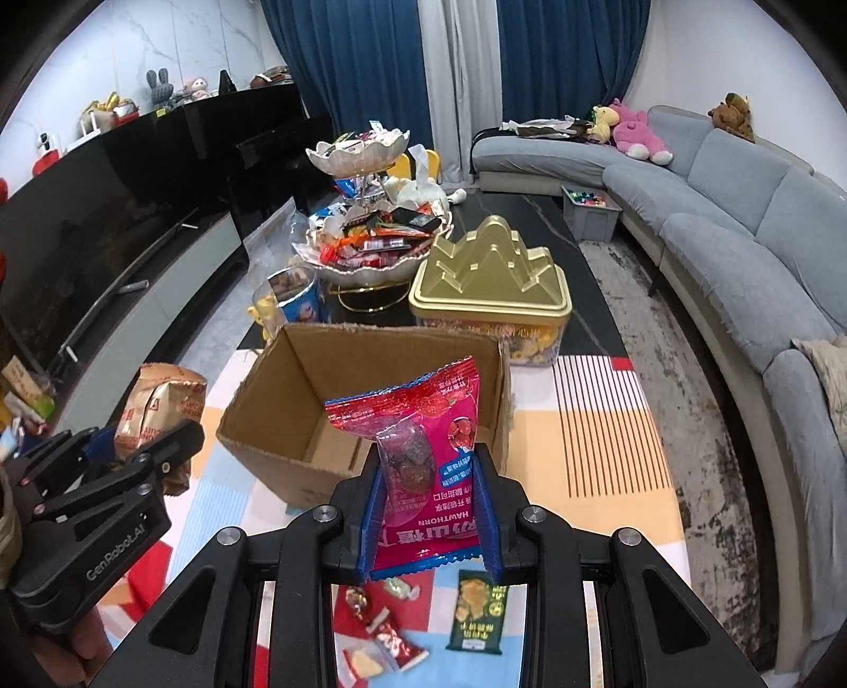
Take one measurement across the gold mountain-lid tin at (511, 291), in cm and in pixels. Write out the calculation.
Physical size ≈ 19.5 cm
Opposite edges: (425, 256), (570, 315)
Size in pixels = √((570 − 425)² + (315 − 256)²) = 157 px
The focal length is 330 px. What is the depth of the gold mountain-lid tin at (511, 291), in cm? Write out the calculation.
Depth = focal length × physical size ÷ size in pixels = 330 × 19.5 ÷ 157 = 41.0 cm
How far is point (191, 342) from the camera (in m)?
1.267
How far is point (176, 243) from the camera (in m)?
1.202
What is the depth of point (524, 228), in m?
0.751
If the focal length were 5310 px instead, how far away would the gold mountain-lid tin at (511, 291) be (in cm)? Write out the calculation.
Depth = focal length × physical size ÷ size in pixels = 5310 × 19.5 ÷ 157 = 659.5 cm
